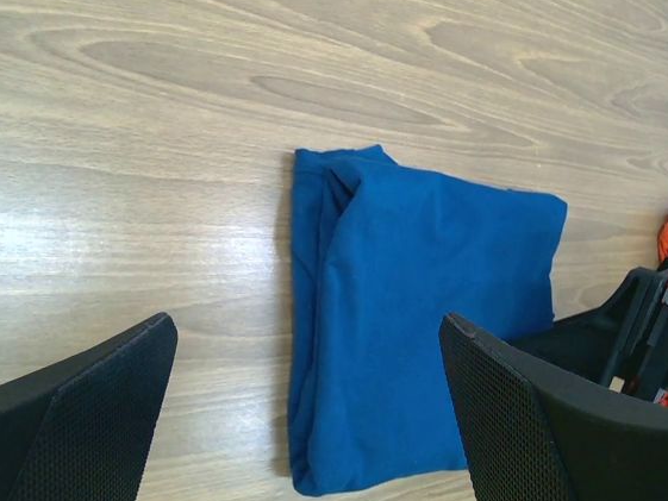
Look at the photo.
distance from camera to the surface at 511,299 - 362 mm
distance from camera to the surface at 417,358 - 314 mm
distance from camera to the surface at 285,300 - 295 mm
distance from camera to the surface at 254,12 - 299 mm
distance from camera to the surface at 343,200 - 288 mm
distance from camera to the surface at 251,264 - 286 mm
